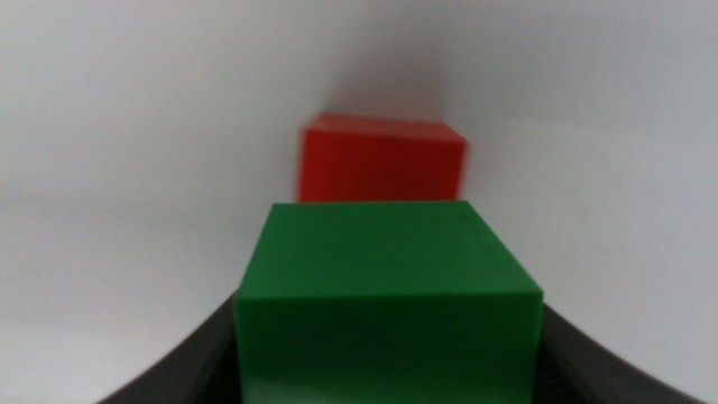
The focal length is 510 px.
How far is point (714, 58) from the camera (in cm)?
18.9
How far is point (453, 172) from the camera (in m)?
0.159
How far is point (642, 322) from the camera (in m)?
0.216
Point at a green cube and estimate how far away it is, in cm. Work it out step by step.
Pixel: (389, 306)
Edges: (236, 302), (541, 302)
Apparent size = 541 - 236 = 305 px
True size ≈ 5.6 cm
Distance from the camera = focal length · true size / apparent size = 510 · 5.6 / 305 = 9.4 cm
